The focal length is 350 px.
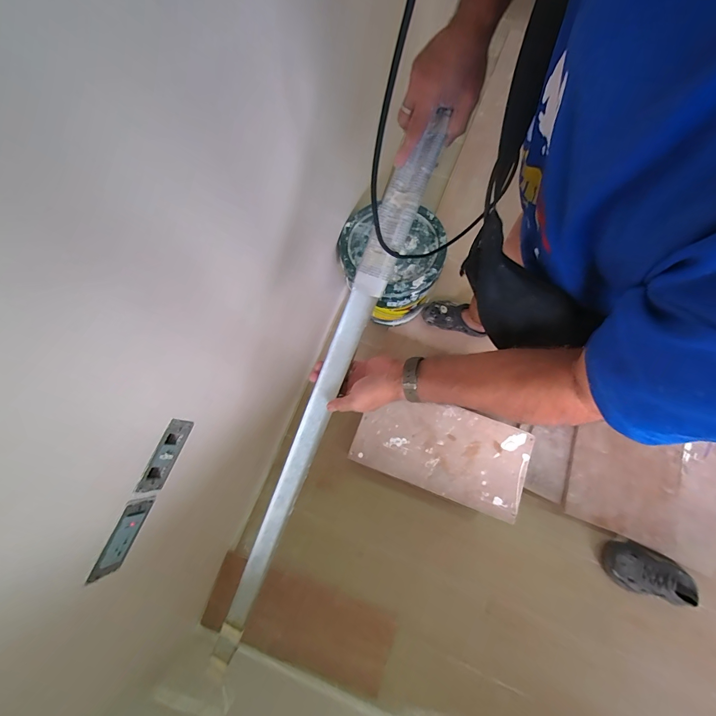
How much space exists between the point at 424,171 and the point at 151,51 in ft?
0.973

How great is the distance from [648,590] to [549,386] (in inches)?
46.80

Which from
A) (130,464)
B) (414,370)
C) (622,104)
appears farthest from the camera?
(130,464)

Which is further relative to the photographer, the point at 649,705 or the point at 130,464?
the point at 649,705

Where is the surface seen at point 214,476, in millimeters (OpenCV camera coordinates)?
(-344, 285, 829)

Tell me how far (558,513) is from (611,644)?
1.258 ft

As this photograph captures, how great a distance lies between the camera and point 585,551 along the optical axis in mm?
1111

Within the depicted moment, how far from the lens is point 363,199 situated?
1077mm

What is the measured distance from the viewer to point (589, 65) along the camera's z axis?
6.60 inches

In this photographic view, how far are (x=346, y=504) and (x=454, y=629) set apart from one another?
0.515m

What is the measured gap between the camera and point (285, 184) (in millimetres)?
592

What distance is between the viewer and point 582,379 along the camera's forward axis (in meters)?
0.312

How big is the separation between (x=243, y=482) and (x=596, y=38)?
1136 millimetres

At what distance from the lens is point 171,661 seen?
83.7 cm

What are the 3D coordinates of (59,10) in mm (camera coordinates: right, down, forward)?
(-198, -230, 229)

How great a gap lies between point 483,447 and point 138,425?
0.800m

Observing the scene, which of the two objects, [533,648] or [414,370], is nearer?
[414,370]

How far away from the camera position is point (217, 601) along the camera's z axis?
105.9cm

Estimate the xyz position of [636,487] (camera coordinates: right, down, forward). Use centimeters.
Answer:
(86.4, 40.1, 107.1)

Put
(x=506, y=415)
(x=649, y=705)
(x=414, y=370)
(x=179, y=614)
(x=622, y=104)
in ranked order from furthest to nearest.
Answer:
(x=649, y=705), (x=179, y=614), (x=414, y=370), (x=506, y=415), (x=622, y=104)

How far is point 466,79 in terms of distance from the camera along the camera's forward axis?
1.220 ft

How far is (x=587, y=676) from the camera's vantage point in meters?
1.032
